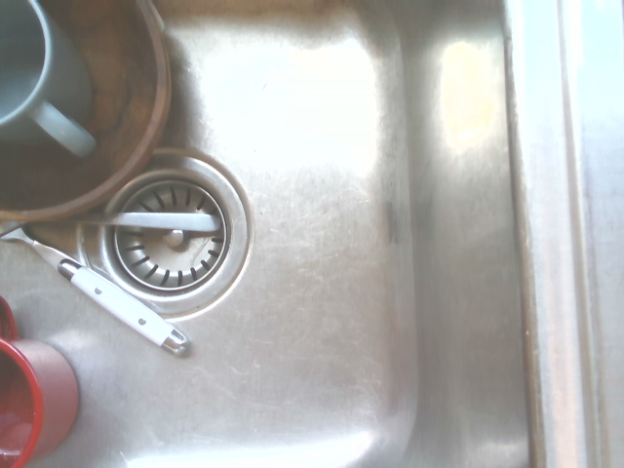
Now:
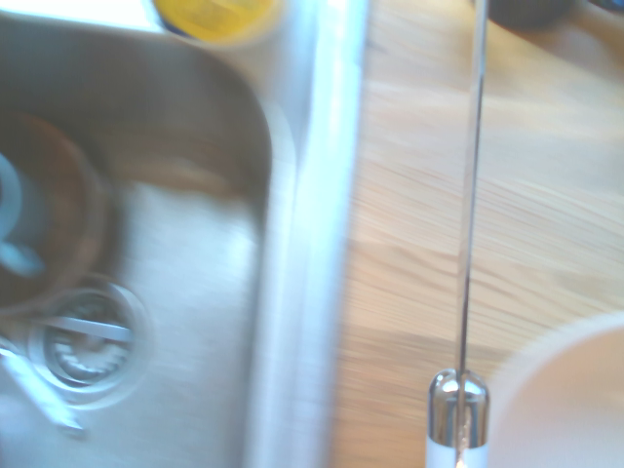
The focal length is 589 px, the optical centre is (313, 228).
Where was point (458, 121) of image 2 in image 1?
out of view
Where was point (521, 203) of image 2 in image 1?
out of view
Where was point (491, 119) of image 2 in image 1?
out of view
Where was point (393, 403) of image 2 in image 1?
out of view
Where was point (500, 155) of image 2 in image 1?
out of view
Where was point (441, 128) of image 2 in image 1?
out of view
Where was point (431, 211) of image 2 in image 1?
out of view
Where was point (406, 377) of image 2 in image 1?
out of view
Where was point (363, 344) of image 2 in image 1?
out of view
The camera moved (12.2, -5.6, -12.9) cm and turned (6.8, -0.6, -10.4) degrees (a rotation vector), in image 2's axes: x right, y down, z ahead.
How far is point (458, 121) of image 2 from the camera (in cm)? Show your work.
Same point in image 1: out of view, so can't triangulate
Depth ≈ 35.0 cm
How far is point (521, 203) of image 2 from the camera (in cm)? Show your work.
Same point in image 1: out of view, so can't triangulate
Depth ≈ 34.2 cm
